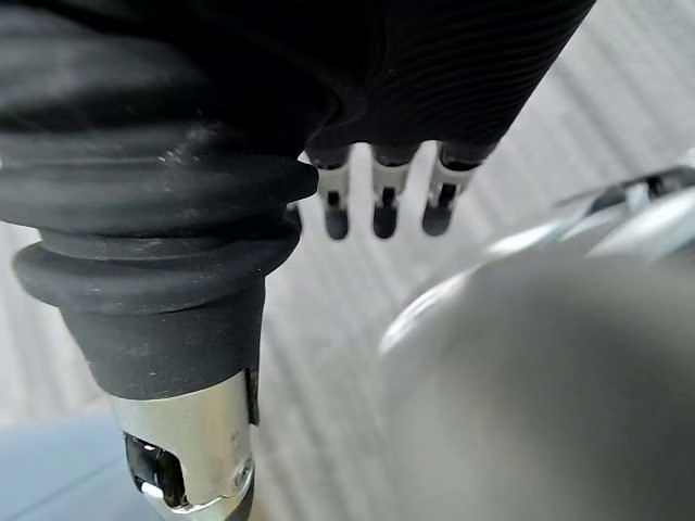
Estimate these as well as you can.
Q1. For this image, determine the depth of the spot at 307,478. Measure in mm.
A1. 612 millimetres

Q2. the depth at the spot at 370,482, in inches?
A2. 22.5 inches

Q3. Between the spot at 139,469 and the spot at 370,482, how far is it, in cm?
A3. 60.6 centimetres

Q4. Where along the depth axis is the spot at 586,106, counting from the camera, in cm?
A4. 49.5 centimetres

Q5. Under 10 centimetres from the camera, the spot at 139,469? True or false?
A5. true

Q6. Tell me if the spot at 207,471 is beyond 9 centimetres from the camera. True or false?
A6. false

